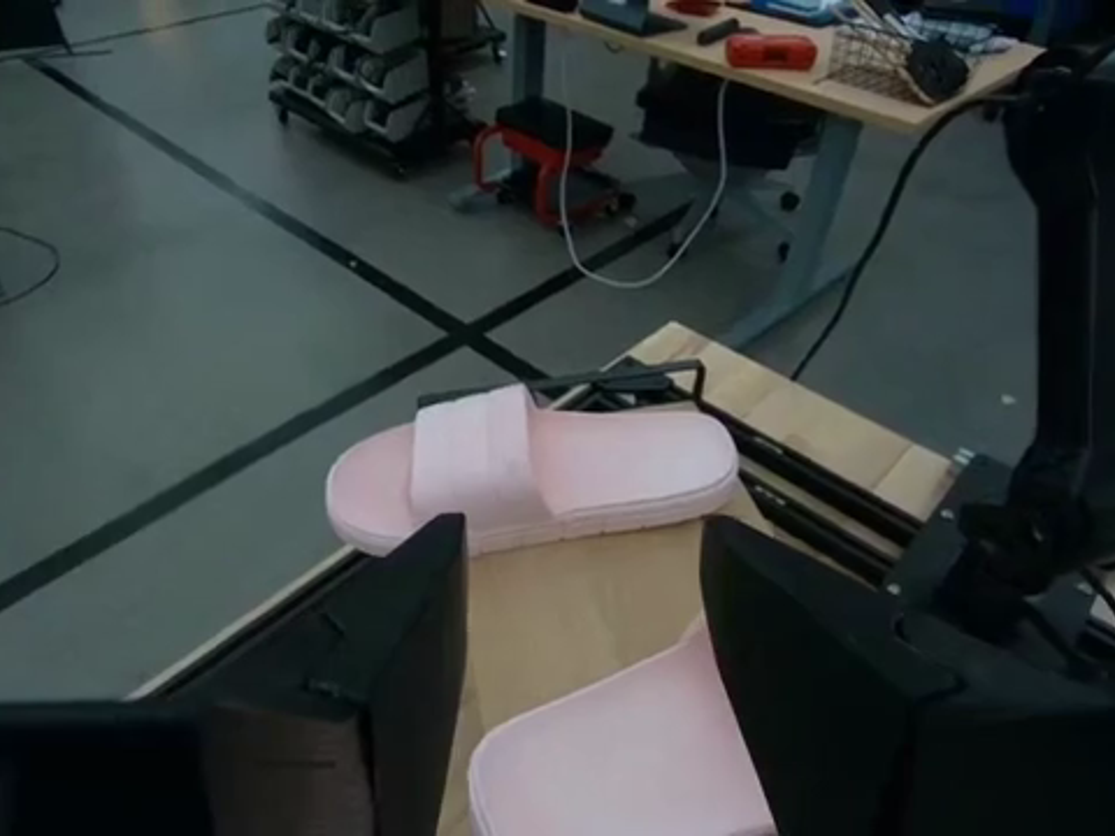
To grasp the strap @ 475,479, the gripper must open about 6.8 cm.
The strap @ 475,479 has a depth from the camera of 41.3 cm.
